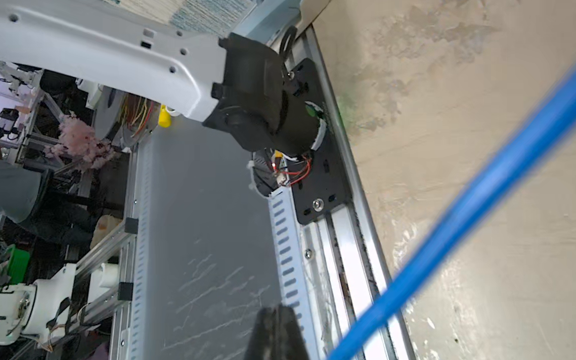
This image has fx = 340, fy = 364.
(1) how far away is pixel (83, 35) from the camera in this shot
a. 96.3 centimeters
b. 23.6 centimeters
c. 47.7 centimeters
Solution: b
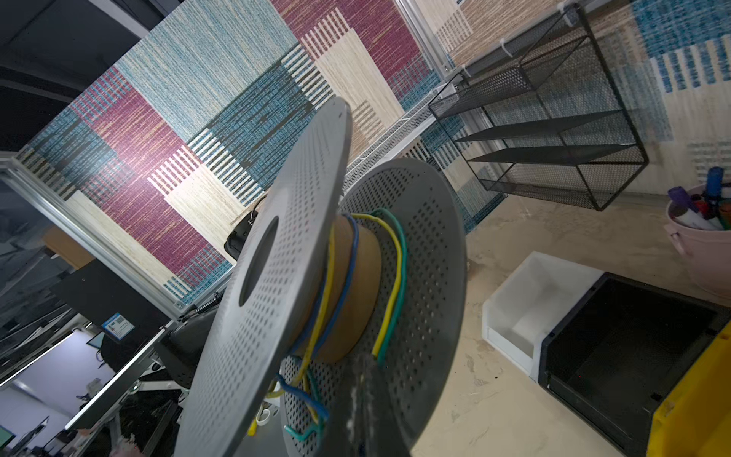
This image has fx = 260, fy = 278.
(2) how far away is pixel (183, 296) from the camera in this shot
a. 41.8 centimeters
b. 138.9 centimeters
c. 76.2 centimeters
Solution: c
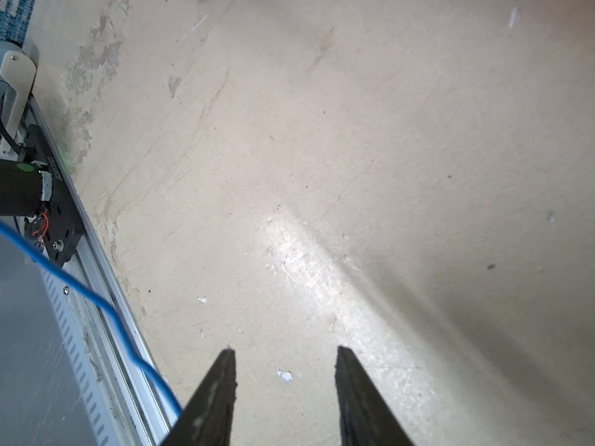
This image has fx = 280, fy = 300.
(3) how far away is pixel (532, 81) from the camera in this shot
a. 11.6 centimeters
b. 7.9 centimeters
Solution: a
